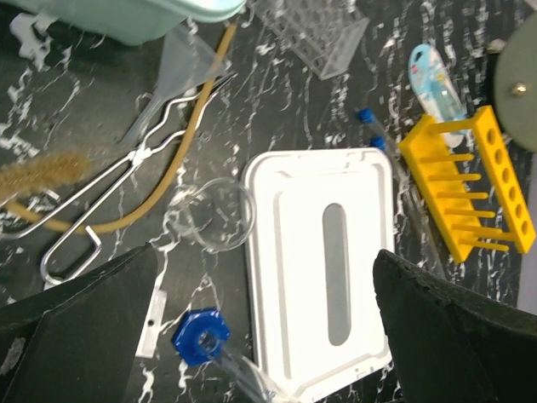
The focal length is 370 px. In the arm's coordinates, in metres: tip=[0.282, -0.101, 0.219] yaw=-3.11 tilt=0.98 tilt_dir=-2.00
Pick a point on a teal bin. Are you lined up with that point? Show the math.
Teal bin: at (134, 21)
Spot straight below the gripper: (134, 221)
Offset right in the image ≈ -0.015 m
Offset up in the image ≈ 0.142 m
Image right, in the arm's axes = (cos(yaw), sin(yaw)) = (cos(-3.11), sin(-3.11)) = (-1.000, -0.032)
Image up, in the arm's axes = (-sin(yaw), cos(yaw)) = (0.032, -1.000)
Move = offset right × image right + offset up × image up = -0.015 × (-1.000, -0.032) + 0.142 × (0.032, -1.000) = (0.020, -0.142) m
Goal = tip + move = (0.282, -0.101) + (0.020, -0.142) = (0.302, -0.243) m
Distance to move = √(0.020² + (-0.142)²) = 0.143 m
Lined up (within 0.02 m)? 0.143 ≥ 0.02, so no
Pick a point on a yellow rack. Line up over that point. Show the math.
Yellow rack: at (431, 159)
Spot straight below the gripper: (134, 221)
Offset right in the image ≈ 0.383 m
Offset up in the image ≈ 0.071 m
Image right, in the arm's axes = (cos(yaw), sin(yaw)) = (cos(-3.11), sin(-3.11)) = (-1.000, -0.032)
Image up, in the arm's axes = (-sin(yaw), cos(yaw)) = (0.032, -1.000)
Move = offset right × image right + offset up × image up = 0.383 × (-1.000, -0.032) + 0.071 × (0.032, -1.000) = (-0.381, -0.083) m
Goal = tip + move = (0.282, -0.101) + (-0.381, -0.083) = (-0.099, -0.184) m
Distance to move = √((-0.381)² + (-0.083)²) = 0.390 m
Lined up before moving (within 0.02 m)? 0.390 ≥ 0.02, so no
